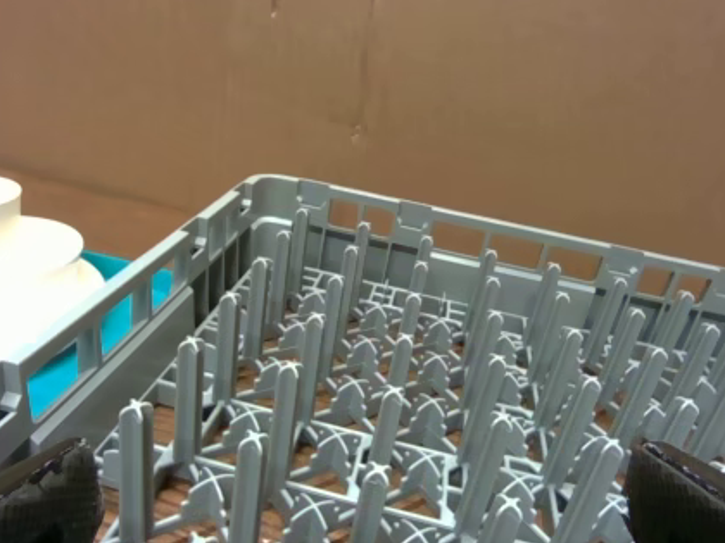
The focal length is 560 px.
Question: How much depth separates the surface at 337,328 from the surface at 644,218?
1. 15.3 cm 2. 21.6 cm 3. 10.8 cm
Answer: 3

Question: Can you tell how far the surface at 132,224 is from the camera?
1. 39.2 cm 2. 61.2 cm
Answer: 2

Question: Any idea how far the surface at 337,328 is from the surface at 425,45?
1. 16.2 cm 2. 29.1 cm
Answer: 2

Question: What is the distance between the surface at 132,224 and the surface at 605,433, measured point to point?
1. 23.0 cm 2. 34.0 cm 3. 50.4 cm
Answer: 3

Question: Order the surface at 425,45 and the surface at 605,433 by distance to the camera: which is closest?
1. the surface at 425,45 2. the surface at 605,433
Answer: 2

